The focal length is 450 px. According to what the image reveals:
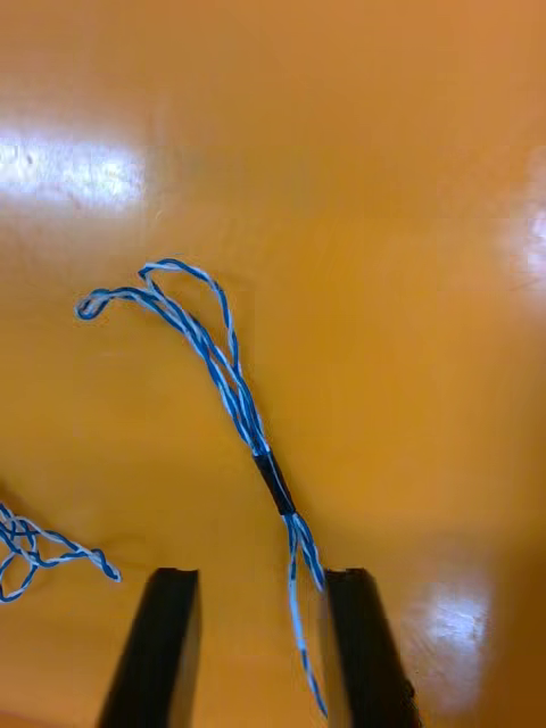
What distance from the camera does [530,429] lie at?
12.0 centimetres

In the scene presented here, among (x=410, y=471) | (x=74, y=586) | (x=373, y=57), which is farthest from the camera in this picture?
(x=74, y=586)

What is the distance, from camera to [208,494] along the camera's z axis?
0.14 m

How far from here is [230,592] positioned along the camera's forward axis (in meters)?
0.14

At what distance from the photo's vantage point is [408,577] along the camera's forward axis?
134mm

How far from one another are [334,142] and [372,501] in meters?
0.10

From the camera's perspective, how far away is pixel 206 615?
14.7cm

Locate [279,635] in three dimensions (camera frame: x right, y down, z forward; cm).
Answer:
(0.5, 8.9, 14.5)

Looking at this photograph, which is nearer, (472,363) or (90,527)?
(472,363)

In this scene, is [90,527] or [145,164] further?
[90,527]

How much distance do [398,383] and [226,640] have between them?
103mm

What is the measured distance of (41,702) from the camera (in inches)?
6.53

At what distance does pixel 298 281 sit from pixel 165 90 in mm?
60

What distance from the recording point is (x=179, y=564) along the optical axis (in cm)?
14.4

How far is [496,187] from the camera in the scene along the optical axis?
108mm

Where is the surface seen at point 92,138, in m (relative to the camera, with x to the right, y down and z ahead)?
(-0.046, -0.060, 0.119)

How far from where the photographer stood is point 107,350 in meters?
0.13

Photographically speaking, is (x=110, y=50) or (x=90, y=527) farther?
(x=90, y=527)

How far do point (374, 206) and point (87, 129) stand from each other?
7.9 centimetres

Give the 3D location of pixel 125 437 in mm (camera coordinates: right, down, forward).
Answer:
(-42, 22, 136)

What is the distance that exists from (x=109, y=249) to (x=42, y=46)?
5.4cm

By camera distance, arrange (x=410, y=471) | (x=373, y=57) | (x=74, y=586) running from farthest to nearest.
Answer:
(x=74, y=586)
(x=410, y=471)
(x=373, y=57)
